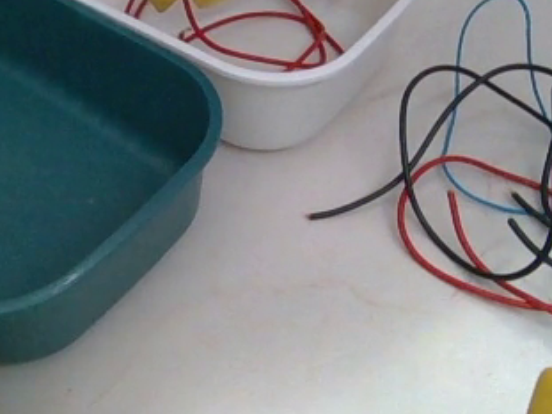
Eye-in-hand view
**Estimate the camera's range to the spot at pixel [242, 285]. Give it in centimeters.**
33

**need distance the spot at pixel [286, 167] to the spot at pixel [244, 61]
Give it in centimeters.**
9

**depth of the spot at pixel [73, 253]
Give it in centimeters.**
32

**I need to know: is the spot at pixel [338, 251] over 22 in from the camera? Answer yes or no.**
No

